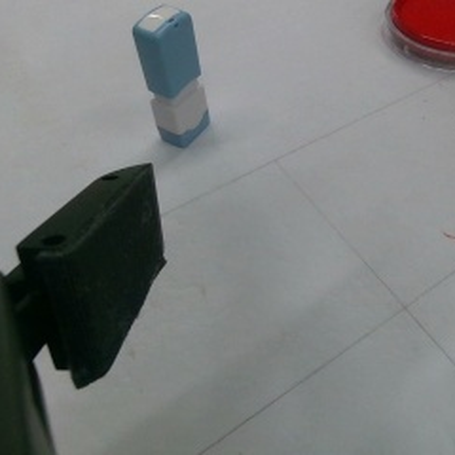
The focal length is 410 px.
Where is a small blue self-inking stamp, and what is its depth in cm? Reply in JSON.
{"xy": [165, 29], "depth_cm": 15.9}
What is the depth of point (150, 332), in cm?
14.9
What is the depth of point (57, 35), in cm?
25.5
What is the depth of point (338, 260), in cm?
16.7
